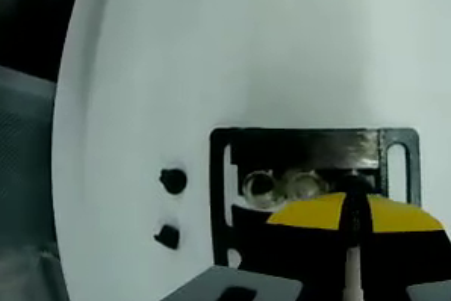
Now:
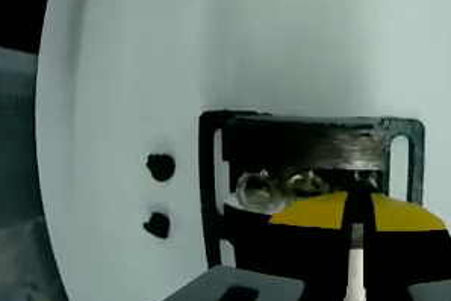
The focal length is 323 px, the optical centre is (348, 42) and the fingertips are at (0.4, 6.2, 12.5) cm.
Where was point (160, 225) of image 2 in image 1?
[170, 237]
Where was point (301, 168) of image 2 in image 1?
[304, 169]
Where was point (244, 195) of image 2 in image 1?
[248, 194]
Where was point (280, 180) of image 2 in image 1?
[284, 183]
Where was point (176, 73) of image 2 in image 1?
[187, 95]
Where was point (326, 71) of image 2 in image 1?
[324, 88]
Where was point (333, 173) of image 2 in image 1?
[333, 172]
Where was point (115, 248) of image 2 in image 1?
[127, 262]
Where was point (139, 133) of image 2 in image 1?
[152, 152]
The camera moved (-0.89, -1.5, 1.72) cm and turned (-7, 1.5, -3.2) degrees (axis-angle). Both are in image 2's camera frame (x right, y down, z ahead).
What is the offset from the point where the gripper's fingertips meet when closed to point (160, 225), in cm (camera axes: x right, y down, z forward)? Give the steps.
Match in image 1: (170, 237)
Lens distortion: noticeable, but triangulation still works here
With the camera's turn undone = (170, 237) rotated by (7, -1.5, 3.2) degrees = (161, 179)
Parallax in y = 179 − 225 = -46 px
Pixels from centre = 179 − 42 = 137 px
Depth = (focal length × move down − pixels from centre × move ahead) / parallax = (323 × (-1.5) − 137 × 1.72) / (-46) = (-484.5 − 235.64) / (-46) = -720.14 / (-46) = 15.7 cm
Right of the camera ≈ -12.2 cm
Down from the camera ≈ 11.8 cm
Offset = (right, down, depth) − fingertips = (-12.2, 11.8, 15.7) − (0.4, 6.2, 12.5) = (-12.6, 5.6, 3.2) cm
Between the fingers? no
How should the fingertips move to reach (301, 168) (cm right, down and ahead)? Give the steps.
Match in image 1: (304, 169)
Lens distortion: small
With the camera's turn undone = (304, 169) rotated by (7, -1.5, 3.2) degrees = (292, 123)
Parallax in y = 123 − 168 = -45 px
Pixels from centre = 123 − 42 = 81 px
Depth = (focal length × move down − pixels from centre × move ahead) / parallax = (323 × (-1.5) − 81 × 1.72) / (-45) = (-484.5 − 139.32) / (-45) = -623.82 / (-45) = 13.9 cm
Right of the camera ≈ -2.1 cm
Down from the camera ≈ 5.7 cm
Offset = (right, down, depth) − fingertips = (-2.1, 5.7, 13.9) − (0.4, 6.2, 12.5) = (-2.5, -0.5, 1.4) cm
Between the fingers? maybe
